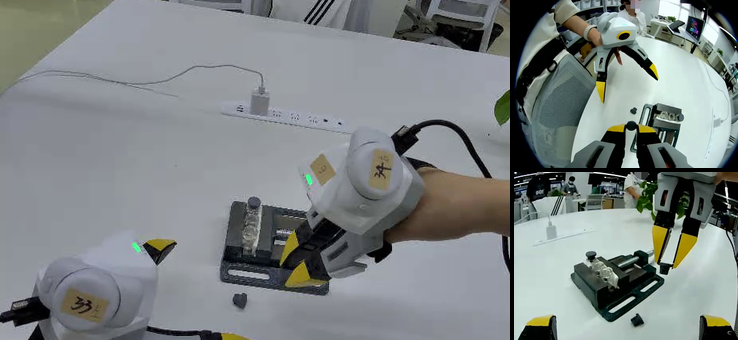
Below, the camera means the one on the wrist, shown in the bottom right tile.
The held stopper near (x=664, y=267) from the vise near (x=616, y=282), distance in inches? No need to be exact.
3 inches
i need the depth for the vise near (x=616, y=282)
Use inches. No need to be exact.
7 inches
In three-dimensional space, how far apart are pixel (x=660, y=255) and pixel (x=625, y=224) in inches? No need to be exact.
23 inches
What's the z-distance of the loose stopper near (x=637, y=319) from the camera in inches? No need to be exact.
6 inches
Can you measure pixel (x=682, y=310) to the loose stopper near (x=637, y=319) in inches? No need to be exact.
3 inches
